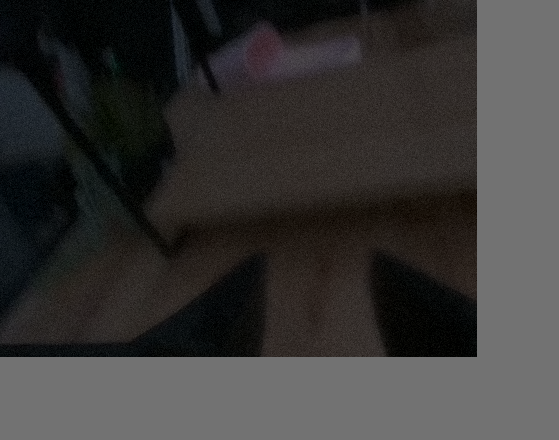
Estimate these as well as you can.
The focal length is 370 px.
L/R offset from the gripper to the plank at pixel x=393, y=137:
Right by 0.06 meters.
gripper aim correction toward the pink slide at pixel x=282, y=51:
Left by 0.02 meters / up by 0.08 meters.
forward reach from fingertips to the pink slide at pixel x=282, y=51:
0.44 meters.
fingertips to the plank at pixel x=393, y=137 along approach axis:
0.16 meters.
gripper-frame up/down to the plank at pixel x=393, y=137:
Up by 0.01 meters.
